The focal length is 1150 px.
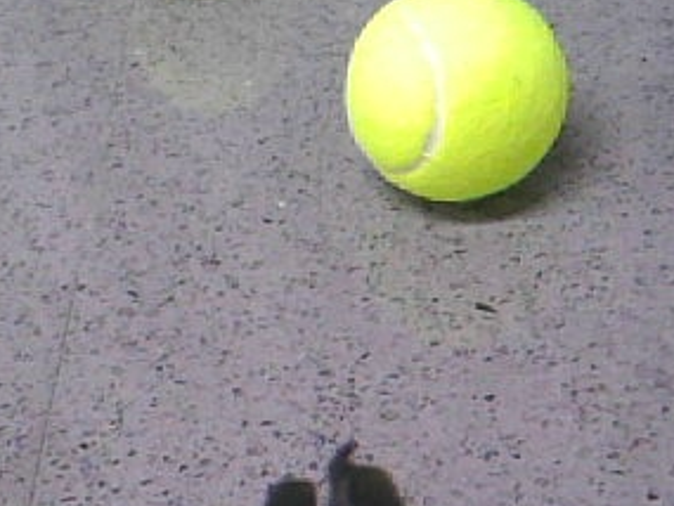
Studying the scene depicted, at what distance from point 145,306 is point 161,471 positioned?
0.211 ft

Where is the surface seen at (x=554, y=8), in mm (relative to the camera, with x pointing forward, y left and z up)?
(457, -86, 97)

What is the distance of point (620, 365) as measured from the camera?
1.021 feet

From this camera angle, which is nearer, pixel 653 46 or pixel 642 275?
pixel 642 275

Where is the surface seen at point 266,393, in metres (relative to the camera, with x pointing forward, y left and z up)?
(0.315, 0.019, -0.038)

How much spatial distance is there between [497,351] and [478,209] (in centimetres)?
6.3

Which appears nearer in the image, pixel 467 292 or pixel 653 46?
pixel 467 292

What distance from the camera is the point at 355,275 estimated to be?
0.348m

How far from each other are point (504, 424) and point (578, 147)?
123mm

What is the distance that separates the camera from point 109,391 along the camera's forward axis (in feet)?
1.054

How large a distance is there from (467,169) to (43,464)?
0.478ft

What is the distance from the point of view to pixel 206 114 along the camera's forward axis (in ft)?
1.391

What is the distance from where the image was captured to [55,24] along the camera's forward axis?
0.487 meters

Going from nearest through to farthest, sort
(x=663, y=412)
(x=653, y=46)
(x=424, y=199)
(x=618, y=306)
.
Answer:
1. (x=663, y=412)
2. (x=618, y=306)
3. (x=424, y=199)
4. (x=653, y=46)

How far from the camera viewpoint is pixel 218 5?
1.594 ft

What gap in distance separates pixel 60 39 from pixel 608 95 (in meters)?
0.223

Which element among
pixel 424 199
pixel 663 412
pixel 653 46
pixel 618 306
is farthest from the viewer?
pixel 653 46

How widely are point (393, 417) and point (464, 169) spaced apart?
81 mm

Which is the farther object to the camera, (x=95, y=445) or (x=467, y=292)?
(x=467, y=292)

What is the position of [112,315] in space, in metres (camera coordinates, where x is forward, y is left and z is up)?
(0.345, 0.067, -0.019)

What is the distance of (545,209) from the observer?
14.33 inches

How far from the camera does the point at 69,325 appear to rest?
1.128 ft

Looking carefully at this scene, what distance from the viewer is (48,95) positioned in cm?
44.3
